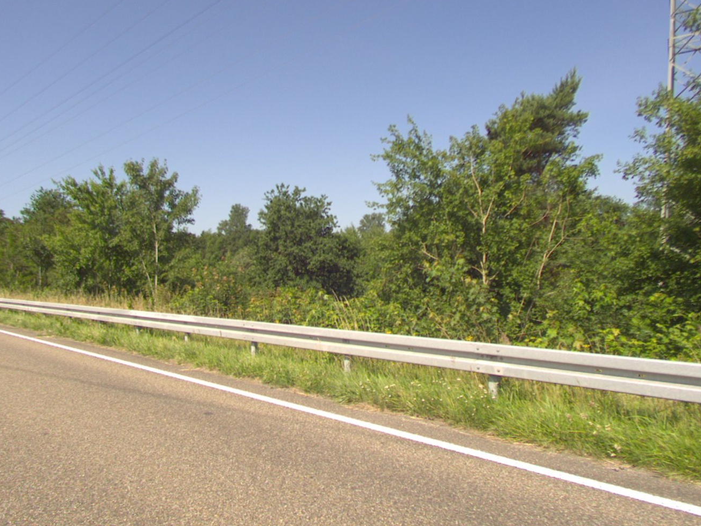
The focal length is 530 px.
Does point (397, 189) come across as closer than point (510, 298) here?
No

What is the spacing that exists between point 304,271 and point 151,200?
2153cm

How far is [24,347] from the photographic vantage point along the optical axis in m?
10.8

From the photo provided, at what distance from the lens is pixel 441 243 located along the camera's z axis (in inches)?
496

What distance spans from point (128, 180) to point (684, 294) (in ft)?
64.6

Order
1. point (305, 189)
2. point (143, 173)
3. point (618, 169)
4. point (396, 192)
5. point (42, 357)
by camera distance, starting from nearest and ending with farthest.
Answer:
point (42, 357)
point (618, 169)
point (396, 192)
point (143, 173)
point (305, 189)

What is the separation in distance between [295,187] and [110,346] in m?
28.4

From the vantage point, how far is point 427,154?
1287 centimetres

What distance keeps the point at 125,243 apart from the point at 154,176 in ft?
10.1

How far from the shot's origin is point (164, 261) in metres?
22.1

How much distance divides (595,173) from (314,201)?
26468 millimetres

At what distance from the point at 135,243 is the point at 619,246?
17580 millimetres

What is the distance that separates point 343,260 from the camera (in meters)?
36.6

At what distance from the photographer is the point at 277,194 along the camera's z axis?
38780 millimetres

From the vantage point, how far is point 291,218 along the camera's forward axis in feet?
120

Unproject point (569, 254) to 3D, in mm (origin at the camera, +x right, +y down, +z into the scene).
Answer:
(4877, -178, 12546)

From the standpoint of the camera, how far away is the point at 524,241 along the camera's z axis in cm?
1342

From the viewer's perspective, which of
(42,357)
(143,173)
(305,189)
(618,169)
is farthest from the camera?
(305,189)

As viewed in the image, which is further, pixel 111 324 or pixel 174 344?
pixel 111 324

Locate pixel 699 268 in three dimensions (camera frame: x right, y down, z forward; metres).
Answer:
(5.83, 0.10, 9.63)

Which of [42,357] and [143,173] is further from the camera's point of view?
[143,173]

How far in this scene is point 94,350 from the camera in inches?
411

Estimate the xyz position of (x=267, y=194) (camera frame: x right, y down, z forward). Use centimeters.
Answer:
(-610, -488, 3861)
